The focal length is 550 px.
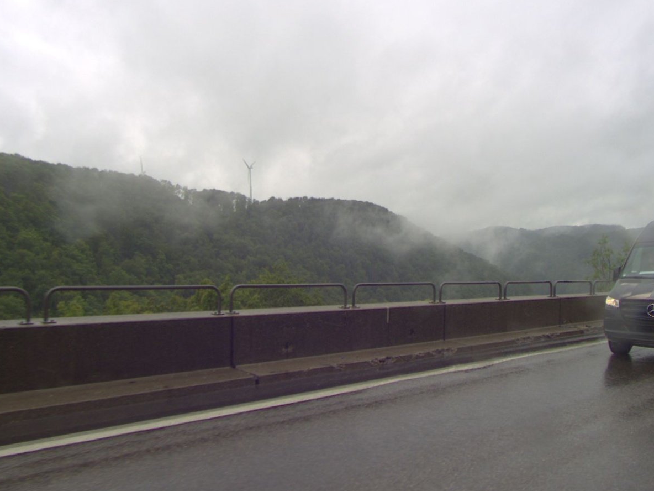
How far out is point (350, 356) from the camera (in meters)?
8.70

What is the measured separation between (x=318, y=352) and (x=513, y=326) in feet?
19.3

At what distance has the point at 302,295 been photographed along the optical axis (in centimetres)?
4735

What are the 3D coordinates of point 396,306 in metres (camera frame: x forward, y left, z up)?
(9.95, -1.26, -1.06)

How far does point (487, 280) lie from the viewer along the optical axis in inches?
483

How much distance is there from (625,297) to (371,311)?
15.0 feet

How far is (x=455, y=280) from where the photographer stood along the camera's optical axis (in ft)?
37.9

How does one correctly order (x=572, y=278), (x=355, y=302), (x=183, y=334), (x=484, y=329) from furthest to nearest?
(x=572, y=278) > (x=484, y=329) > (x=355, y=302) > (x=183, y=334)

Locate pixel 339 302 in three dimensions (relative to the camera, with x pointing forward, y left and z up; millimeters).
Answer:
(9572, -210, -965)

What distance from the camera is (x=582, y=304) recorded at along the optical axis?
15073 millimetres

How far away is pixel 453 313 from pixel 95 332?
7163mm

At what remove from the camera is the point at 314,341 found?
28.3 feet

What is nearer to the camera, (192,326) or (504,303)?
(192,326)

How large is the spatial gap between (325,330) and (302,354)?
0.57 m

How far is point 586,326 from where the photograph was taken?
13.9 m

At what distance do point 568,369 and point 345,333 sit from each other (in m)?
3.46

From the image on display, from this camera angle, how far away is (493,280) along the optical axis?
1253 cm

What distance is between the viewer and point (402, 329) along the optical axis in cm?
1001

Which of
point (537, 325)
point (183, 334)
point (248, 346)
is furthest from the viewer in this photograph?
point (537, 325)

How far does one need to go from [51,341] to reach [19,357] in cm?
36

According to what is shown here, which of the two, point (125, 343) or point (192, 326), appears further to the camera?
point (192, 326)

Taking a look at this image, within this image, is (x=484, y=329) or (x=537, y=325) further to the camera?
(x=537, y=325)

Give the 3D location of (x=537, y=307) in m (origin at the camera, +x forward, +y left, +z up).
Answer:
(13.42, -5.07, -1.43)
